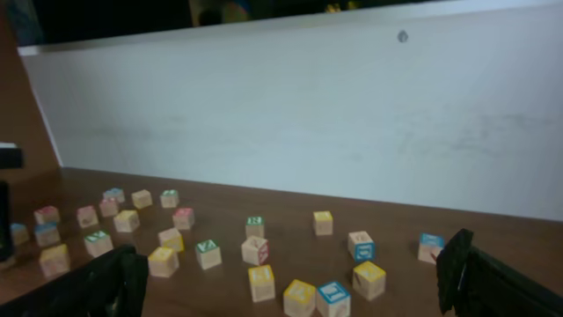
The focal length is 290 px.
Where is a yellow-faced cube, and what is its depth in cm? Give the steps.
Position in the image: (368, 276)
Edge pixels: (355, 267), (383, 291)
Size in the image = √((383 − 355)² + (291 − 267)²) = 37 px
True size ≈ 4.7 cm
Depth = focal length × true size / size in the image = 290 × 4.7 / 37 = 36.8 cm
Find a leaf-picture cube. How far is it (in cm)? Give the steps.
Position in the image: (255, 246)
Edge pixels: (242, 250), (268, 250)
Size in the image = 268 − 242 = 26 px
True size ≈ 4.2 cm
Depth = focal length × true size / size in the image = 290 × 4.2 / 26 = 46.8 cm
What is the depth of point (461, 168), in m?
0.565
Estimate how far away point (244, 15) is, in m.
0.630
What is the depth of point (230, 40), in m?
0.647
